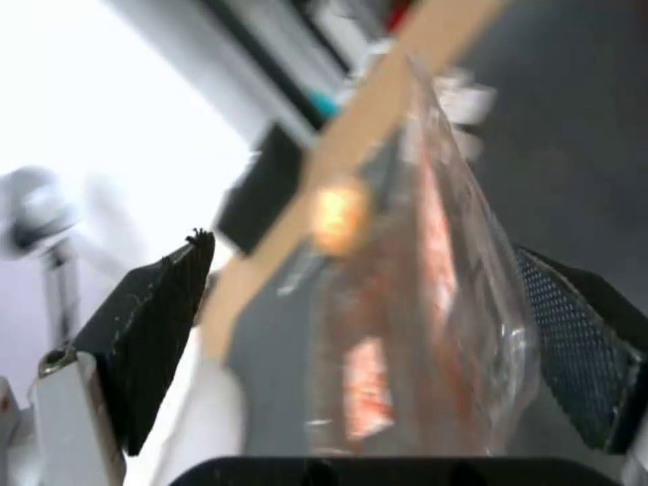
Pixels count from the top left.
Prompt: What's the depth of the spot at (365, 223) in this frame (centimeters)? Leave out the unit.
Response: 36.8

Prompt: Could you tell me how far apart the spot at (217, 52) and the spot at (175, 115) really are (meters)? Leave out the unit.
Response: 0.185

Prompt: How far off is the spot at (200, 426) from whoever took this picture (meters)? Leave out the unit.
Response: 0.347

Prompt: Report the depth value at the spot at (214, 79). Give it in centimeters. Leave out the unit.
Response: 77.5

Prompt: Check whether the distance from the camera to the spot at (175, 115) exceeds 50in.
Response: no

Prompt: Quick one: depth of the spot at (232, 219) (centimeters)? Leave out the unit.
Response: 69.4

